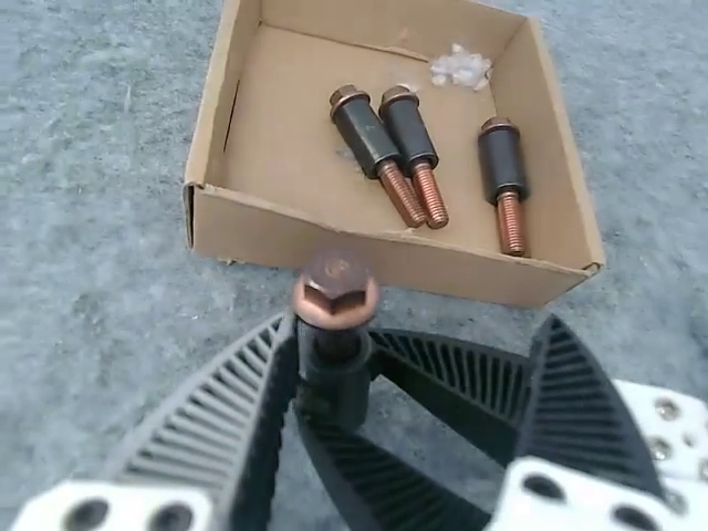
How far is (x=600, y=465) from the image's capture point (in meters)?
0.079

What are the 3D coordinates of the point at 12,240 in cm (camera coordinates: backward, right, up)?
(-18.0, -12.2, 1.0)

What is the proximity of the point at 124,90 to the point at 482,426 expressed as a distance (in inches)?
8.24

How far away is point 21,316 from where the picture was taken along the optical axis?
0.548ft

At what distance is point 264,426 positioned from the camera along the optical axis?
0.297 ft

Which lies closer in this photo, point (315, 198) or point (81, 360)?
point (81, 360)

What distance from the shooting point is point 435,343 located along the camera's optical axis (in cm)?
14.1

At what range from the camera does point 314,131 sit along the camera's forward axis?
0.238 meters

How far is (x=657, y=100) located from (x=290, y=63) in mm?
239

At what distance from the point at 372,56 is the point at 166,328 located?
0.613 feet

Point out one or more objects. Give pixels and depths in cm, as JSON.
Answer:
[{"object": "cardboard box", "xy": [332, 238], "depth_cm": 17.3}, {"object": "bolt", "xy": [336, 297], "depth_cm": 10.7}, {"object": "white scrap", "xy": [459, 66], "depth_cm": 27.7}, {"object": "black sleeve", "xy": [332, 382], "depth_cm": 12.4}]

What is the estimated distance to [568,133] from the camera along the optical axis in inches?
8.69

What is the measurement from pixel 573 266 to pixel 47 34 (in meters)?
0.258

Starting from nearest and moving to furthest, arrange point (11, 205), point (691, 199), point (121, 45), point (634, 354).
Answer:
point (11, 205)
point (634, 354)
point (121, 45)
point (691, 199)

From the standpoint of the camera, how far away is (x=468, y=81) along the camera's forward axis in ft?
0.912

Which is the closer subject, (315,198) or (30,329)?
(30,329)

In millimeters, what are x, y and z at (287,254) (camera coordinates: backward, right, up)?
(-187, -25, 5)

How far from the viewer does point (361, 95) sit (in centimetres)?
23.1
